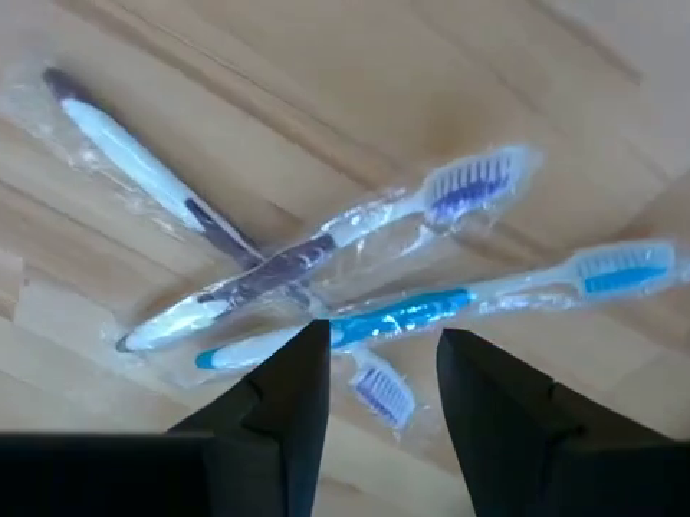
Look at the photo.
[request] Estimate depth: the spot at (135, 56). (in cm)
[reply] Approximately 14.9 cm.
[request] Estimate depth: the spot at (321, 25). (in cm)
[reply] Approximately 13.6 cm.
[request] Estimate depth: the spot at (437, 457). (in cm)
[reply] Approximately 23.1 cm.
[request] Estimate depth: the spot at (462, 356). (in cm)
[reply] Approximately 8.7 cm.
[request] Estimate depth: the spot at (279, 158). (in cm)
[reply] Approximately 16.1 cm.
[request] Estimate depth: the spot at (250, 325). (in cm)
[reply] Approximately 20.1 cm.
